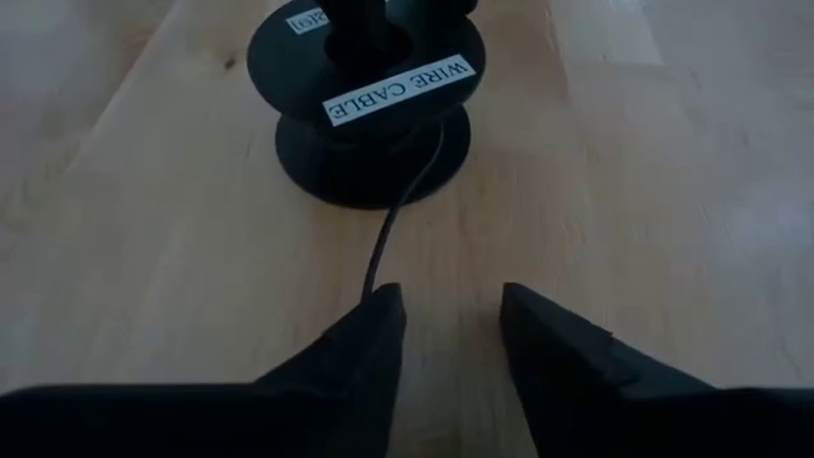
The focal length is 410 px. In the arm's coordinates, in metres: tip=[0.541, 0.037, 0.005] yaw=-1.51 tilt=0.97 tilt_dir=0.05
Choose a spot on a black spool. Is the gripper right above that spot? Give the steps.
Black spool: pixel (372, 116)
Going straight down, the gripper lands at: (451, 302)
Gap right in the picture ≈ -0.021 m
Gap up in the picture ≈ 0.034 m
Picture right, in the arm's axes = (cos(yaw), sin(yaw)) = (cos(-1.51), sin(-1.51)) = (0.061, -0.998)
Picture up, in the arm's axes = (-sin(yaw), cos(yaw)) = (0.998, 0.061)
Move = gap right × picture right + gap up × picture up = -0.021 × (0.061, -0.998) + 0.034 × (0.998, 0.061) = (0.033, 0.023) m
Goal = tip + move = (0.541, 0.037) + (0.033, 0.023) = (0.574, 0.060) m
Length of the move = √(0.033² + 0.023²) = 0.040 m
Lined up (within 0.02 m)? 0.040 ≥ 0.02, so no
